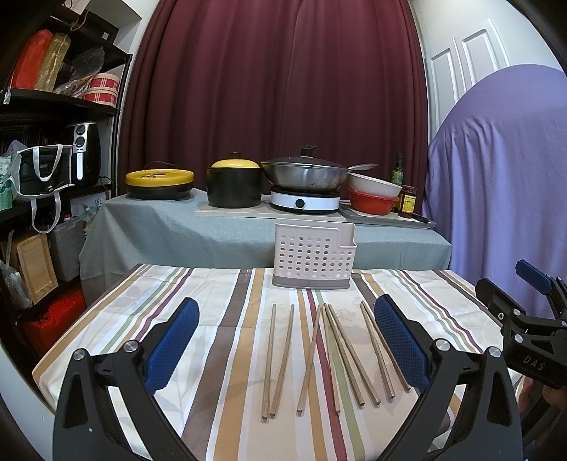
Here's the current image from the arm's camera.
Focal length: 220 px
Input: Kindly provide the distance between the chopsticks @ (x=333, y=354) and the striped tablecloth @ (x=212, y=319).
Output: Around 0.216 m, point to point.
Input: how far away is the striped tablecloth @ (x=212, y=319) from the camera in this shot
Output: It's roughly 0.355 m from the lens.
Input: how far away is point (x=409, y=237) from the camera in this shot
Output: Depth: 0.668 m.
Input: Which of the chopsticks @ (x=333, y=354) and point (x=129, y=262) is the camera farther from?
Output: Point (x=129, y=262).
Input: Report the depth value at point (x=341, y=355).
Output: It's 0.290 m away.
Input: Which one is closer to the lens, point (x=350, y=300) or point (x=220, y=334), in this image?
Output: Point (x=220, y=334) is the nearer one.
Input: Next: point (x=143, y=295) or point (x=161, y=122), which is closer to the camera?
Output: Point (x=143, y=295), I think.
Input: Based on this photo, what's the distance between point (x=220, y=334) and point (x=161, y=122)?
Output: It comes to 1.175 m.
